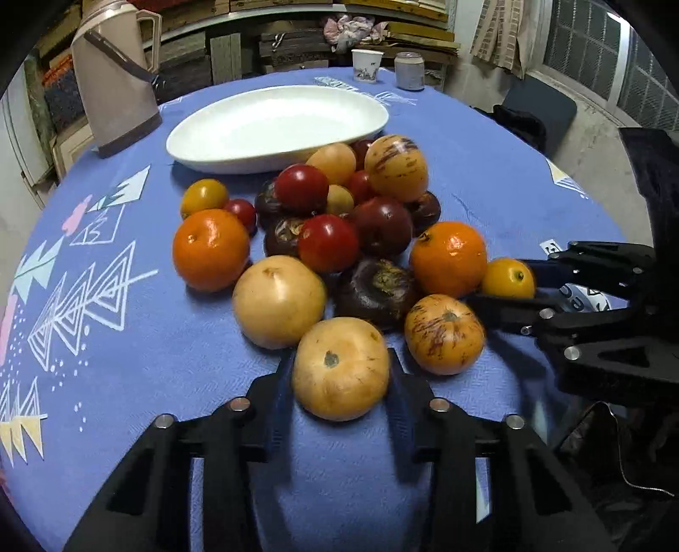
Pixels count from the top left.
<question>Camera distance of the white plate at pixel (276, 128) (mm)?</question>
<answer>Maybe 273 mm.</answer>
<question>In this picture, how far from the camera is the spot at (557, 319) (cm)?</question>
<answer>Its depth is about 8.5 cm.</answer>
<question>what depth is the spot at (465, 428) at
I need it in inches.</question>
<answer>The spot at (465, 428) sits about 2.4 in away.</answer>
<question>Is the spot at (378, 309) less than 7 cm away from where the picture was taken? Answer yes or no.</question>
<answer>No</answer>
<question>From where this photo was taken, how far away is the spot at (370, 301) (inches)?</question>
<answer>It's 4.9 in away.</answer>
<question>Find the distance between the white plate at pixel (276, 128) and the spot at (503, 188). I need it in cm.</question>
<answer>Straight line: 27.7 cm.</answer>
